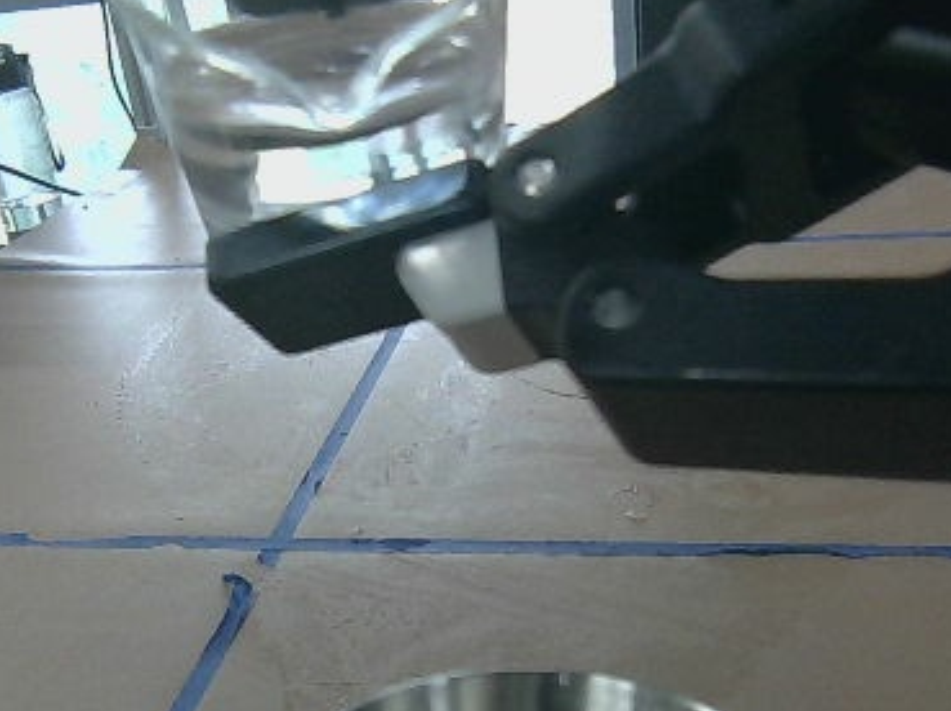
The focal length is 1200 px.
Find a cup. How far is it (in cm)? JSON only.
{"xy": [318, 47], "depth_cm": 13.8}
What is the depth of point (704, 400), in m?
0.124
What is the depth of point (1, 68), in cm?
119.8
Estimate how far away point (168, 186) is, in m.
1.154
